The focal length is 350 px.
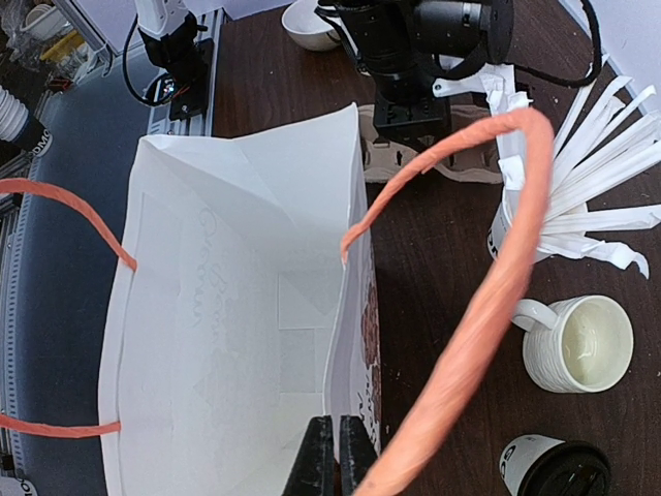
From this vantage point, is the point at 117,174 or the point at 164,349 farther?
the point at 117,174

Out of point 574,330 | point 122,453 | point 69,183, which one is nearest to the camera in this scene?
point 122,453

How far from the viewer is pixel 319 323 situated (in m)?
0.262

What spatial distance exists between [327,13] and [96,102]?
2.081ft

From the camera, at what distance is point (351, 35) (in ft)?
0.763

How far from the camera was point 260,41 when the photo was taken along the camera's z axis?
549 millimetres

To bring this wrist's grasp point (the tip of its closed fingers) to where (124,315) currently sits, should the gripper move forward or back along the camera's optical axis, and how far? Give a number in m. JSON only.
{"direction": "forward", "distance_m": 0.024}

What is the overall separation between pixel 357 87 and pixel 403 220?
220 mm

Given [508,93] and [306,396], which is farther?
[306,396]

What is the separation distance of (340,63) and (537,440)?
1.842 feet

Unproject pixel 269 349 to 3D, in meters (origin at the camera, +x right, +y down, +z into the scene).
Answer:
(-0.047, 0.073, 0.237)

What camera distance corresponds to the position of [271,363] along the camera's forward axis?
23.7 centimetres

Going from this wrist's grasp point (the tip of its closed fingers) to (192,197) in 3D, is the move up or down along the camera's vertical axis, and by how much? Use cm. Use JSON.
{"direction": "up", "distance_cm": 7.9}

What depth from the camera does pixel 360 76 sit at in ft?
1.587

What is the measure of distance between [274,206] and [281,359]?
0.130m

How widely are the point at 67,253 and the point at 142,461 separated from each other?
53.4cm

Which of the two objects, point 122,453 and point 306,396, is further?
point 306,396

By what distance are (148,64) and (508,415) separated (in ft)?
2.785

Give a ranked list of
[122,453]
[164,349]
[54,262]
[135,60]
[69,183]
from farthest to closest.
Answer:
[135,60] > [69,183] > [54,262] > [164,349] > [122,453]

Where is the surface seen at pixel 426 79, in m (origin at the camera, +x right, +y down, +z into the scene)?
(0.076, -0.140, 0.266)

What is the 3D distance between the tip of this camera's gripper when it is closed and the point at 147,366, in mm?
83

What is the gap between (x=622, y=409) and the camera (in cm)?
29.0

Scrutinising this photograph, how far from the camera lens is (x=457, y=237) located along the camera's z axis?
38.9 cm

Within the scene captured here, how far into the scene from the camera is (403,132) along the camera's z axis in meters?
0.296

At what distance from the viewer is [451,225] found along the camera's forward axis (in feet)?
1.294

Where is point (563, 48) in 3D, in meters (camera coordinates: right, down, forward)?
(0.400, -0.347, 0.458)

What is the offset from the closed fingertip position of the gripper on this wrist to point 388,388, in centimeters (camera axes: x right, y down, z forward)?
(5.5, 9.7, 25.8)
